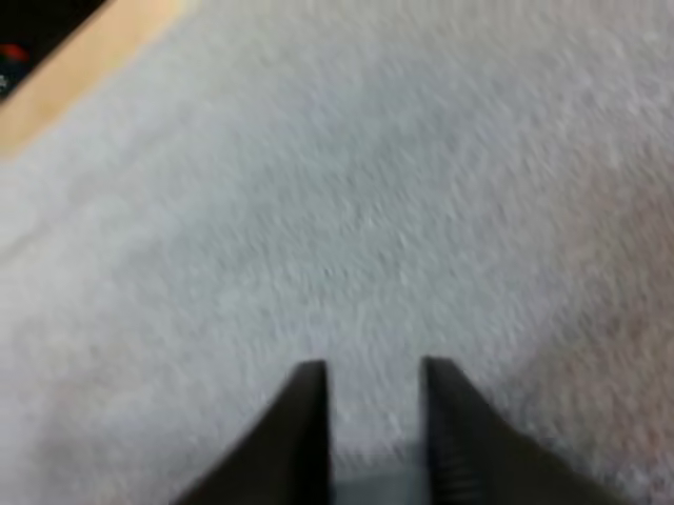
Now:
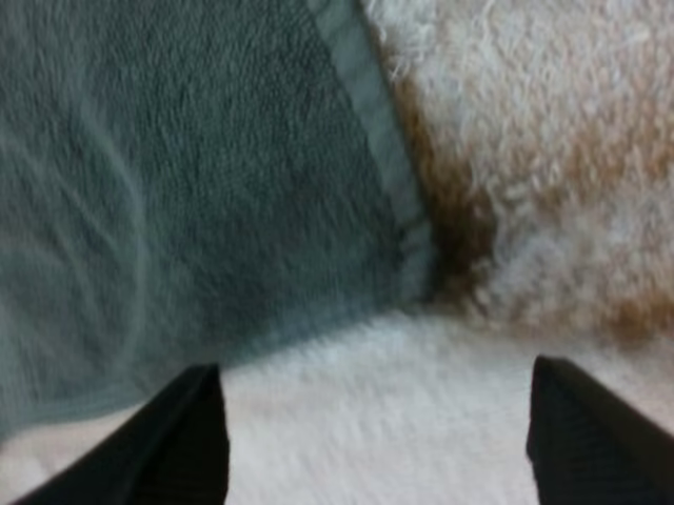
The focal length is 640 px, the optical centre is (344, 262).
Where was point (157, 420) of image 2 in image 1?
on the gripper
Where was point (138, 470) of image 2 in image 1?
on the gripper
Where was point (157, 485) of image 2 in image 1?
on the gripper
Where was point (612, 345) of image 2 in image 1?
out of view
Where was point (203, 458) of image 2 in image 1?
on the gripper
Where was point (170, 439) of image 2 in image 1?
on the gripper
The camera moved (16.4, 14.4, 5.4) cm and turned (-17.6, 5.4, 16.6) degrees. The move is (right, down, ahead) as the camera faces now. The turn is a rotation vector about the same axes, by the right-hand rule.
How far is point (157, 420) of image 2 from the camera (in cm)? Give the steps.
Same point in image 1: it moves with the camera, so can't triangulate
Depth by eye ~ 9.2 cm
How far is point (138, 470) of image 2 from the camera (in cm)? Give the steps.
Same point in image 1: it moves with the camera, so can't triangulate
Depth by eye ~ 7.8 cm
